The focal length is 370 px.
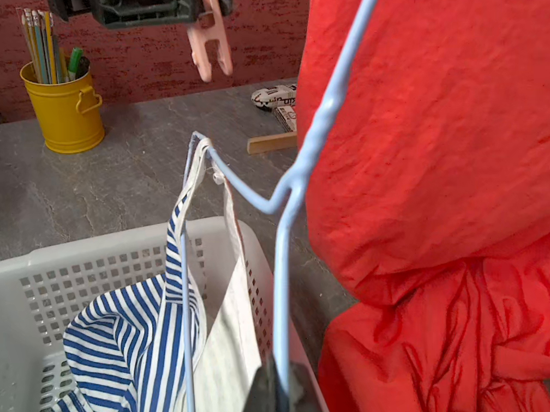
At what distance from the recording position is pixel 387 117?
0.825 feet

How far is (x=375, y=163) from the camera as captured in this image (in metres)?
0.28

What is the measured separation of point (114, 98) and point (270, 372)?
77.4 cm

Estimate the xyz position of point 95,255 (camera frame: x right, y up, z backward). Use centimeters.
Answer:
(-16.8, -4.2, -34.9)

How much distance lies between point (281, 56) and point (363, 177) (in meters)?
0.66

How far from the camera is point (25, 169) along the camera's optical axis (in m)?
0.56

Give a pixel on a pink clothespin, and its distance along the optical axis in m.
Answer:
[210,26], 0.212 m

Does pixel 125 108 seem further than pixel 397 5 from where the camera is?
Yes

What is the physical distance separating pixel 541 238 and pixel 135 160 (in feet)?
1.83

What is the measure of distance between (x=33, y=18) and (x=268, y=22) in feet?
1.48

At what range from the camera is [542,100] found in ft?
0.80

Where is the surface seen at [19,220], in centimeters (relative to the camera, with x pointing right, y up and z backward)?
(-34.2, -1.7, -49.6)

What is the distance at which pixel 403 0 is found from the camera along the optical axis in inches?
8.00

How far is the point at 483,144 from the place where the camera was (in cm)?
26.5

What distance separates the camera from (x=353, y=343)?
0.39 meters

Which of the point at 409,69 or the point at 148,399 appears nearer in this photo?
the point at 409,69

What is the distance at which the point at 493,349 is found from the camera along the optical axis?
364mm

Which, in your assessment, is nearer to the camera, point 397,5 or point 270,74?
point 397,5
